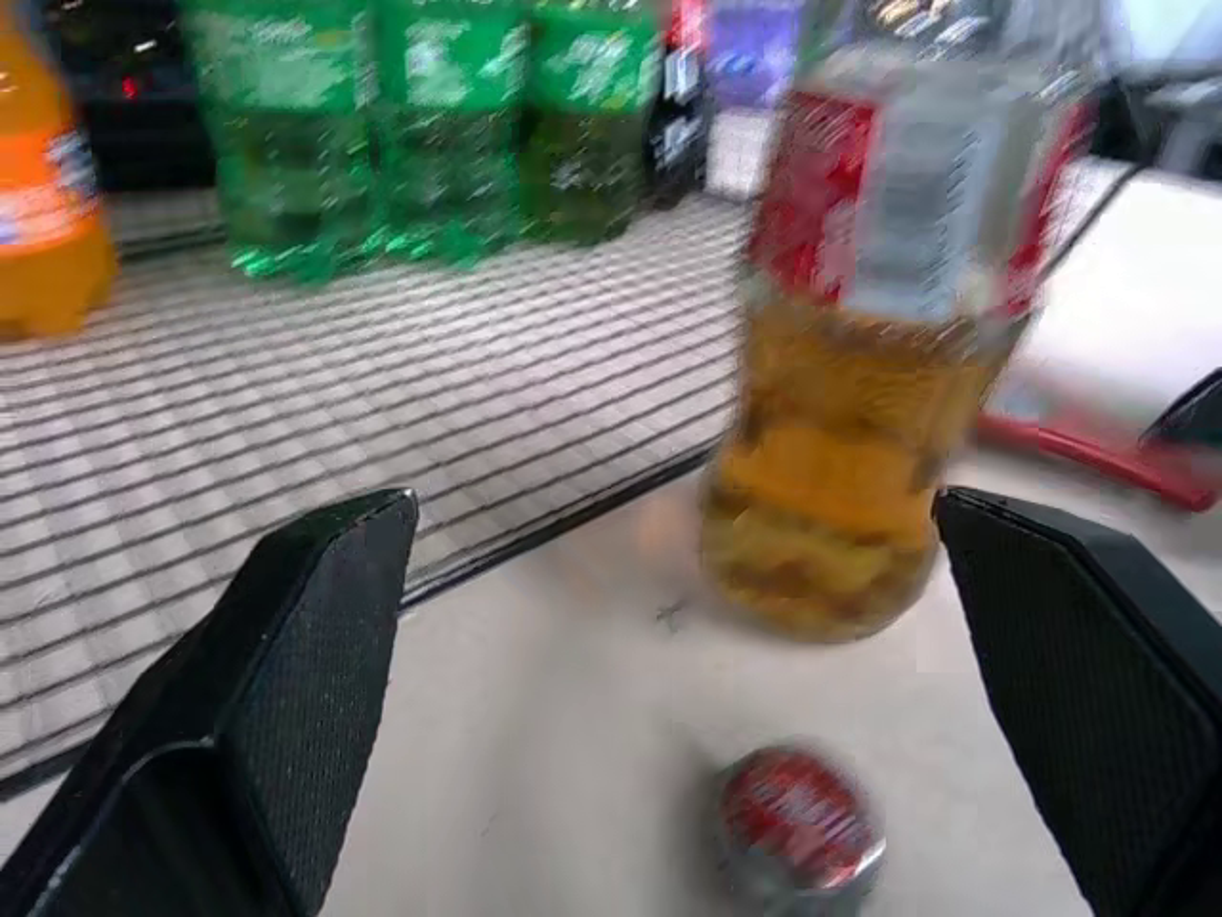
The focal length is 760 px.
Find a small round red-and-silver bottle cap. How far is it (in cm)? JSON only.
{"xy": [799, 830], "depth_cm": 11.9}
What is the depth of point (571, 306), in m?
0.30
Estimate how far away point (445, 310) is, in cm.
28.6
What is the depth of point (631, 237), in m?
0.37
